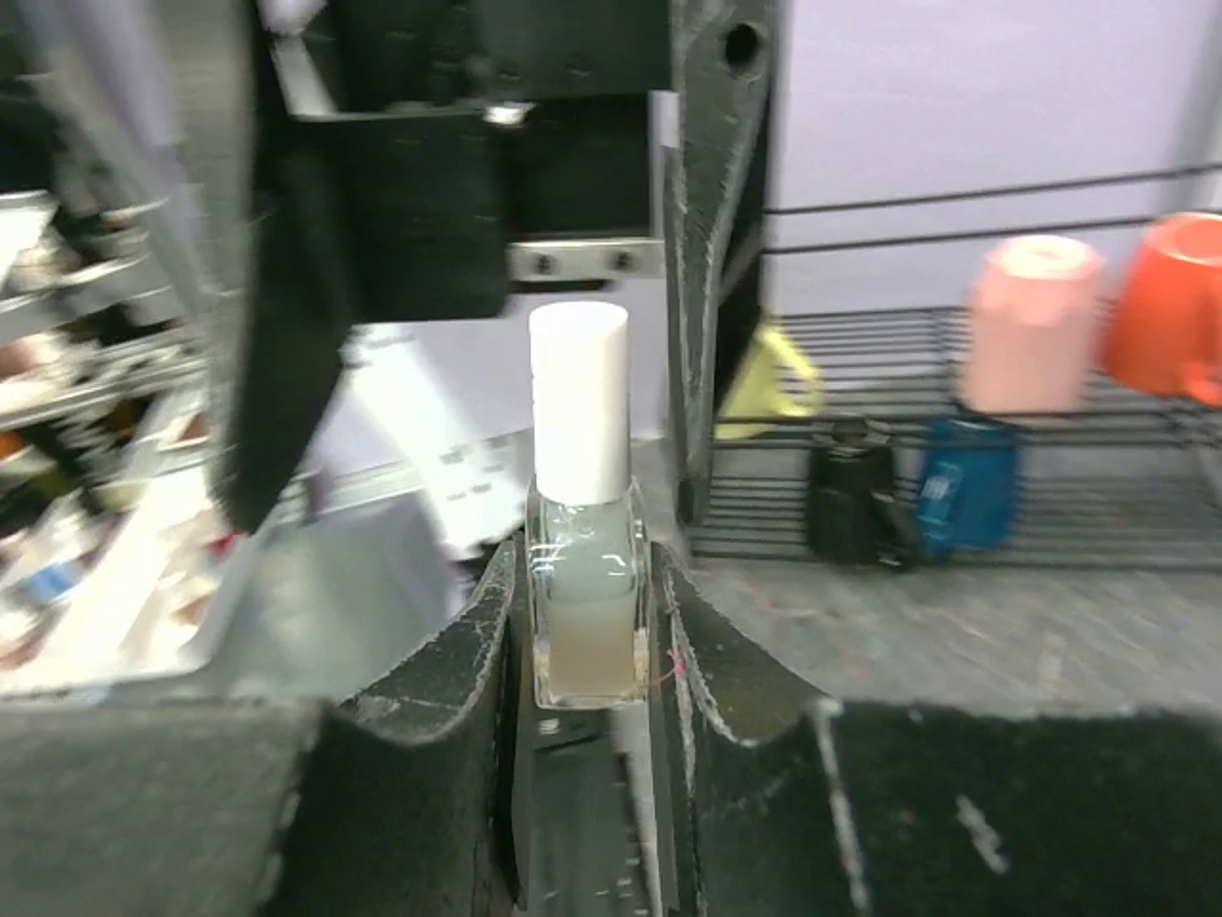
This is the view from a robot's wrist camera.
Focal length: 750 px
Question: How do the pale pink cup seen at (x=1037, y=287) and the bottle seen at (x=587, y=545) compare in size? Which is bigger?
Answer: the pale pink cup

Question: How long is the white cap seen at (x=579, y=339) at its longest point?
Answer: approximately 33 millimetres

Question: Is the breadth of the bottle seen at (x=587, y=545) smaller than 40 millimetres?
Answer: yes

Question: Does a 30 millimetres opening suffice to grasp the white cap seen at (x=579, y=339) across its width?
Answer: yes

